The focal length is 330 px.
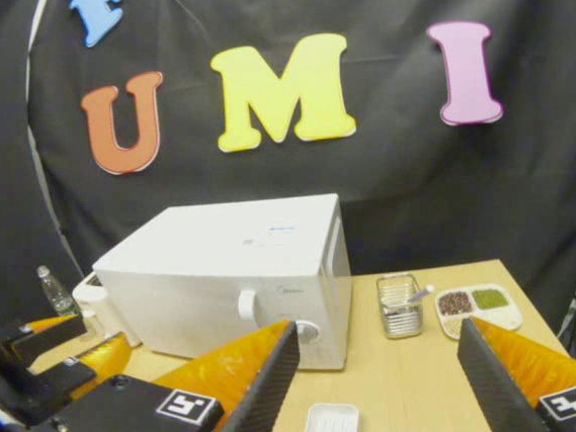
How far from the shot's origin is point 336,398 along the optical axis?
43.0 cm

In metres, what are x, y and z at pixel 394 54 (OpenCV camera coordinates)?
(0.237, -0.448, 0.662)

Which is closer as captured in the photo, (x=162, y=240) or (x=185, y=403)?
(x=185, y=403)

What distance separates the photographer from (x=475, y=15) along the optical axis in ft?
1.791

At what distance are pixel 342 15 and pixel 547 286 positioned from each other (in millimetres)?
1097

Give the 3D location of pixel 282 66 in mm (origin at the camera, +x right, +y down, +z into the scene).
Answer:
(-32, -422, 736)

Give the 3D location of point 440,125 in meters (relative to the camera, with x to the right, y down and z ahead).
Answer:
(0.356, -0.246, 0.678)

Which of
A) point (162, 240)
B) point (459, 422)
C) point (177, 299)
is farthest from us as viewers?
point (162, 240)

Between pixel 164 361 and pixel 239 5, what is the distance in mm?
965

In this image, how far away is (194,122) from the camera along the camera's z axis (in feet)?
2.672

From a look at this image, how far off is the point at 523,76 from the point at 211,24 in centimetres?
84.1

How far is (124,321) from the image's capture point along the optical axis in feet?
1.838

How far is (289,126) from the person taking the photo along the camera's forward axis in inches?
31.02

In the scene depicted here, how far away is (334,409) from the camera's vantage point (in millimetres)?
400

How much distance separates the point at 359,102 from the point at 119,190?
77.3cm

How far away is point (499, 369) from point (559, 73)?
0.894 meters

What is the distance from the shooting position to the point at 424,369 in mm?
440

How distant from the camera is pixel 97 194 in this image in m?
0.952

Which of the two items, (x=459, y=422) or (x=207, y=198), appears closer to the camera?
(x=459, y=422)

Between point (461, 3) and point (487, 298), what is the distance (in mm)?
806

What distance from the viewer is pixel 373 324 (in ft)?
1.919

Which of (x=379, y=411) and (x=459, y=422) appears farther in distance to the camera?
(x=379, y=411)

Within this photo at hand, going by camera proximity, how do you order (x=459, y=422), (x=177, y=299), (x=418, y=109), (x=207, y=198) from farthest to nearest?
1. (x=207, y=198)
2. (x=418, y=109)
3. (x=177, y=299)
4. (x=459, y=422)
